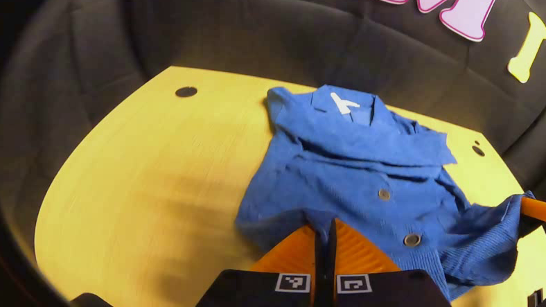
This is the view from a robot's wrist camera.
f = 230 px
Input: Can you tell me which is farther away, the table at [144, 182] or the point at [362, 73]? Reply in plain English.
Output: The point at [362, 73] is further away.
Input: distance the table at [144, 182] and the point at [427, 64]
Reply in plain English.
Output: roughly 664 mm
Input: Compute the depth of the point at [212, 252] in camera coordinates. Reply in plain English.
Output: 232 mm or so.
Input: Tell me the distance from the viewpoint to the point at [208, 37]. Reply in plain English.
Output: Depth: 488 mm.
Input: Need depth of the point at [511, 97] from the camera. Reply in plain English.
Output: Approximately 395 mm.
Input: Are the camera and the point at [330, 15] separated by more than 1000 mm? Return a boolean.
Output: false
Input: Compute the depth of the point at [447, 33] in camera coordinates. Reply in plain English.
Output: Roughly 336 mm.
